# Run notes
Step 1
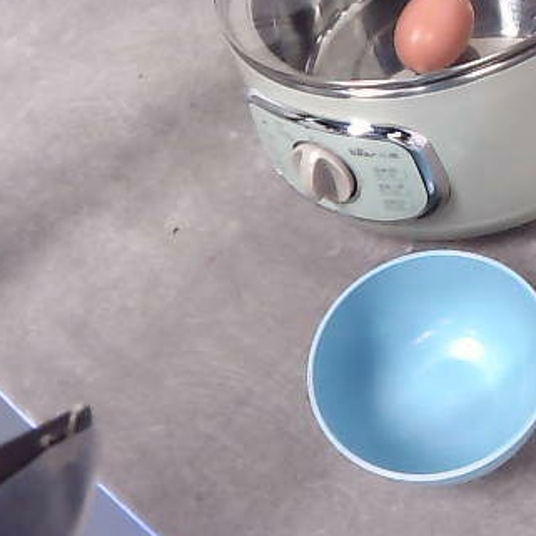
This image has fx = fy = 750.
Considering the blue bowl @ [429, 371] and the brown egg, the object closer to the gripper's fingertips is the blue bowl.
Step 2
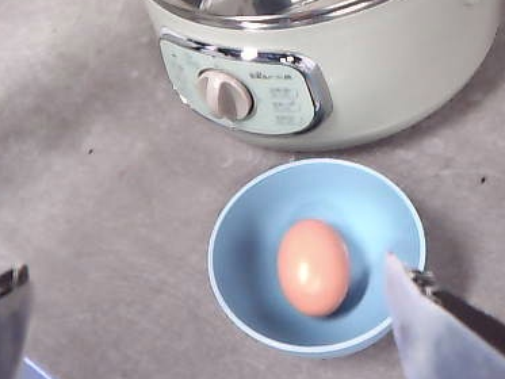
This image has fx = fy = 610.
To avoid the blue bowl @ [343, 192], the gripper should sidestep left.
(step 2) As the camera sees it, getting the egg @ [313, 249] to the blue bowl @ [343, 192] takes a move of 2.2 cm to the right, 3.2 cm up and 2.3 cm forward.
